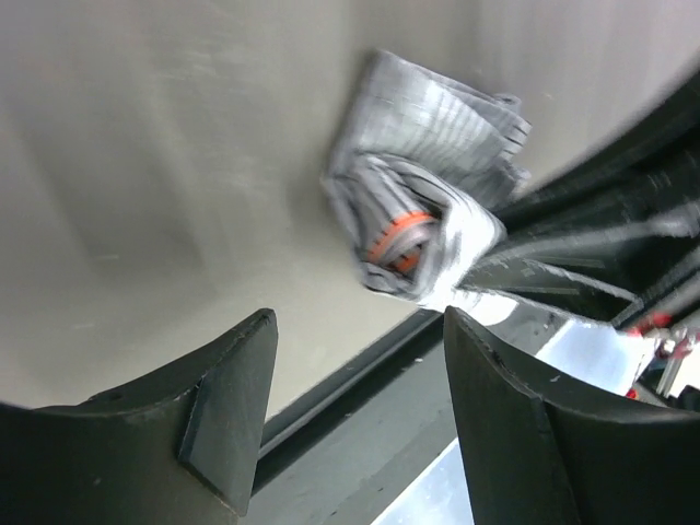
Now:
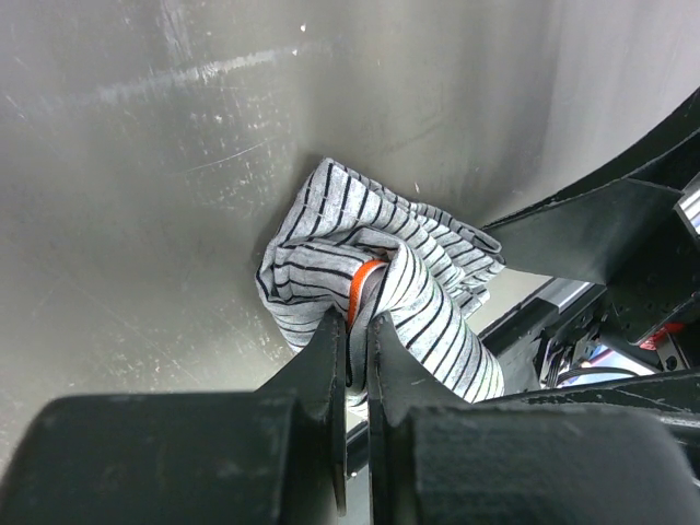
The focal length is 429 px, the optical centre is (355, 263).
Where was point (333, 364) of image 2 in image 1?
on the gripper
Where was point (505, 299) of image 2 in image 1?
hidden
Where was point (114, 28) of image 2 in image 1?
out of view
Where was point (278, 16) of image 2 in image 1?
out of view
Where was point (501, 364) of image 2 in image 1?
hidden
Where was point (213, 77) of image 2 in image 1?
out of view
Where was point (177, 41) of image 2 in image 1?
out of view
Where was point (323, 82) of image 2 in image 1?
out of view
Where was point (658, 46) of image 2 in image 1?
out of view
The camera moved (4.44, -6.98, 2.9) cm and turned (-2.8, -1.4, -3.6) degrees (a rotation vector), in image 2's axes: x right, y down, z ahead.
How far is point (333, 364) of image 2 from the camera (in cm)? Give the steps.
Same point in image 1: it moves with the camera, so can't triangulate
Depth by eye ~ 9.3 cm
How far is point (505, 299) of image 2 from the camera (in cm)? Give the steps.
Same point in image 1: hidden, so can't triangulate
Depth by eye ~ 27.5 cm
